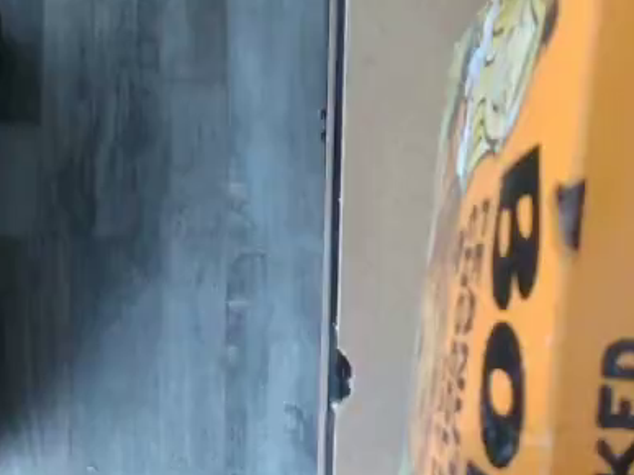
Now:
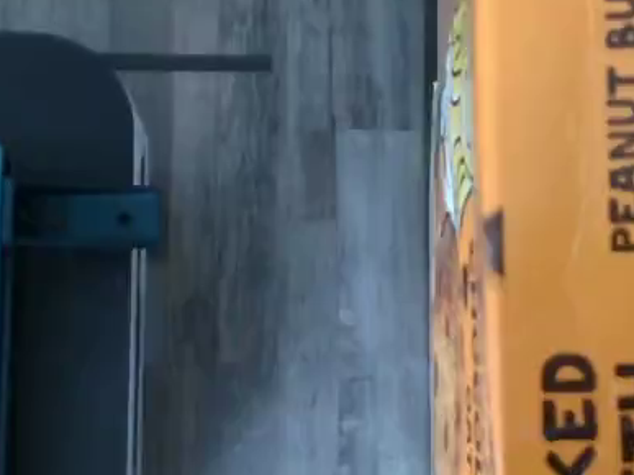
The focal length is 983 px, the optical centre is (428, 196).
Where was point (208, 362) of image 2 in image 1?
[85, 235]
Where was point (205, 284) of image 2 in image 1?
[81, 151]
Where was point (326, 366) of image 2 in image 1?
[214, 241]
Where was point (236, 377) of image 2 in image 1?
[115, 251]
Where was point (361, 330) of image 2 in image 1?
[252, 204]
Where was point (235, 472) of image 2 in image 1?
[113, 350]
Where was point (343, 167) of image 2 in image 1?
[235, 26]
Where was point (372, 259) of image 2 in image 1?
[266, 128]
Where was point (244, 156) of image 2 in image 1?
[124, 12]
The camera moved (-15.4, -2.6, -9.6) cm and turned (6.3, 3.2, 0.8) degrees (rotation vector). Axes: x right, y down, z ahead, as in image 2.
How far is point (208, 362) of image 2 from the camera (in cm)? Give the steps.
Match in image 1: (85, 235)
Lens distortion: small
With the camera's turn undone = (85, 235) rotated by (-6.3, -3.2, -0.8) degrees = (19, 352)
Parallax in x = 19 - 208 = -189 px
Pixels from centre = 19 - 428 = -409 px
Depth = (focal length * move right - pixels from centre * move ahead) / parallax = (983 * (-15.4) - (-409) * (-9.6)) / (-189) = (-15138.2 - 3926.4) / (-189) = -19064.6 / (-189) = 100.9 cm
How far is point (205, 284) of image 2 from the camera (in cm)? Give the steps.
Match in image 1: (81, 151)
Lens distortion: small
With the camera's turn undone = (81, 151) rotated by (-6.3, -3.2, -0.8) degrees = (18, 265)
Parallax in x = 18 - 205 = -187 px
Pixels from centre = 18 - 428 = -410 px
Depth = (focal length * move right - pixels from centre * move ahead) / parallax = (983 * (-15.4) - (-410) * (-9.6)) / (-187) = (-15138.2 - 3936) / (-187) = -19074.2 / (-187) = 102.0 cm
